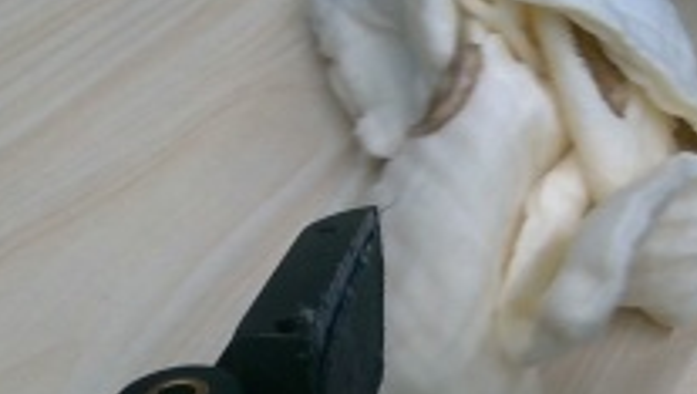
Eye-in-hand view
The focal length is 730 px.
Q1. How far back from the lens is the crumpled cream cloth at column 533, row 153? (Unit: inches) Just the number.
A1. 5.7

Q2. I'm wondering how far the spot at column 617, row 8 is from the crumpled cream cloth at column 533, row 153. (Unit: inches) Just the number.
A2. 1.6

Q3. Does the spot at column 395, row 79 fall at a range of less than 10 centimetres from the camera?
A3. No

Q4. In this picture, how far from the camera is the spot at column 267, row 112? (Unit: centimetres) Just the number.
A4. 20.0

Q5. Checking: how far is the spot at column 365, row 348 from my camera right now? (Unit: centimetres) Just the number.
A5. 9.1

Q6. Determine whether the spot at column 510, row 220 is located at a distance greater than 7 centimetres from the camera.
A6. Yes

